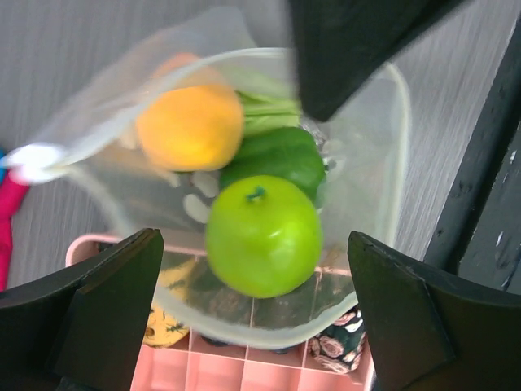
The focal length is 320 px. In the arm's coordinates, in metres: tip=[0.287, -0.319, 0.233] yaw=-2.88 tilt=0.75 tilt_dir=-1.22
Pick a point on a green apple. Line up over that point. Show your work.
Green apple: pixel (263, 227)
Where the gripper would land: (259, 221)
Error right in the picture ≈ 0.002 m
Error up in the picture ≈ -0.004 m
Picture right, in the arm's axes = (cos(yaw), sin(yaw)) = (cos(-2.88), sin(-2.88)) = (-0.966, -0.259)
Picture up, in the arm's axes = (-sin(yaw), cos(yaw)) = (0.259, -0.966)
Move = error right · picture right + error up · picture up = 0.002 · (-0.966, -0.259) + (-0.004) · (0.259, -0.966) = (-0.003, 0.003) m
Goal = tip + move = (0.287, -0.319) + (-0.003, 0.003) = (0.284, -0.316) m
Distance to move = √((-0.003)² + 0.003²) = 0.004 m
Lined up to begin with (within 0.02 m)? 0.004 < 0.02, so yes
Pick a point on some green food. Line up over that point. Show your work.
Green food: pixel (285, 152)
Where the gripper would land: (259, 221)
Error right in the picture ≈ 0.014 m
Error up in the picture ≈ 0.039 m
Picture right, in the arm's axes = (cos(yaw), sin(yaw)) = (cos(-2.88), sin(-2.88)) = (-0.966, -0.259)
Picture up, in the arm's axes = (-sin(yaw), cos(yaw)) = (0.259, -0.966)
Move = error right · picture right + error up · picture up = 0.014 · (-0.966, -0.259) + 0.039 · (0.259, -0.966) = (-0.003, -0.041) m
Goal = tip + move = (0.287, -0.319) + (-0.003, -0.041) = (0.284, -0.360) m
Distance to move = √((-0.003)² + (-0.041)²) = 0.041 m
Lined up to begin with (within 0.02 m)? 0.041 ≥ 0.02, so no
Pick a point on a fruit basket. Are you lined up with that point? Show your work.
Fruit basket: pixel (190, 366)
Where the gripper would land: (259, 221)
Error right in the picture ≈ -0.097 m
Error up in the picture ≈ -0.223 m
Picture right, in the arm's axes = (cos(yaw), sin(yaw)) = (cos(-2.88), sin(-2.88)) = (-0.966, -0.259)
Picture up, in the arm's axes = (-sin(yaw), cos(yaw)) = (0.259, -0.966)
Move = error right · picture right + error up · picture up = -0.097 · (-0.966, -0.259) + (-0.223) · (0.259, -0.966) = (0.036, 0.241) m
Goal = tip + move = (0.287, -0.319) + (0.036, 0.241) = (0.323, -0.078) m
Distance to move = √(0.036² + 0.241²) = 0.244 m
Lined up (within 0.02 m)? 0.244 ≥ 0.02, so no
